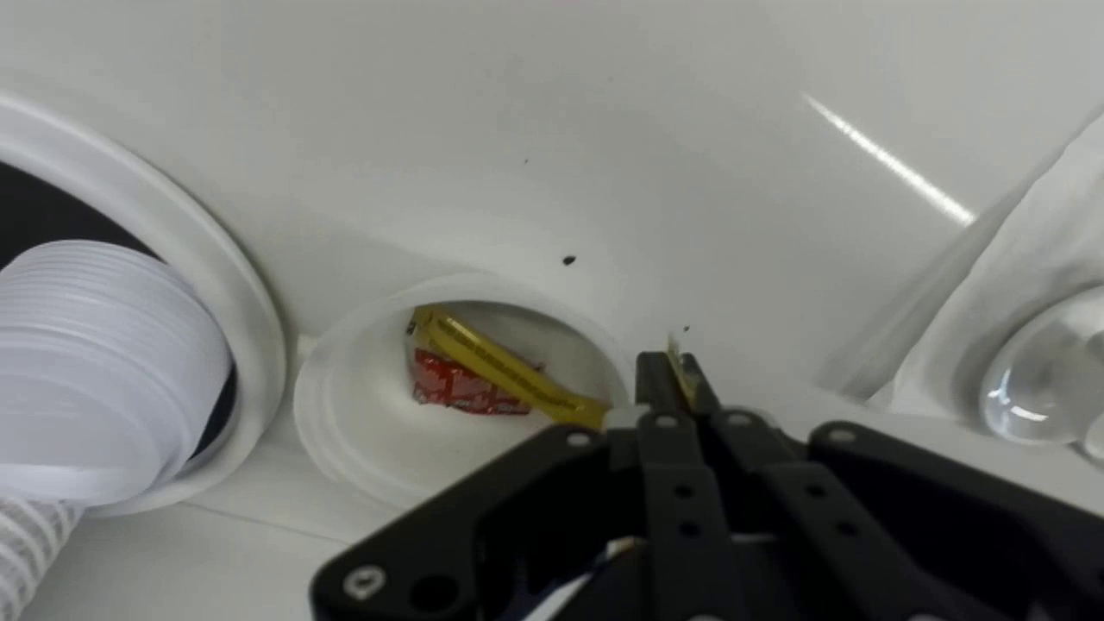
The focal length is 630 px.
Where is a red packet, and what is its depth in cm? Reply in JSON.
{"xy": [457, 385], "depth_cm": 32.5}
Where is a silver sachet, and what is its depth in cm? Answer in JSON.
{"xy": [683, 372], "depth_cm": 15.3}
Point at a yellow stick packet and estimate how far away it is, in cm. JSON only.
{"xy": [500, 366], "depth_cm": 30.2}
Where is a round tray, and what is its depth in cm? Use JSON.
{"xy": [249, 320], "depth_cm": 27.7}
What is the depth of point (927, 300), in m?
0.328
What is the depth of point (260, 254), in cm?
28.7
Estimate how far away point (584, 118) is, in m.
0.260
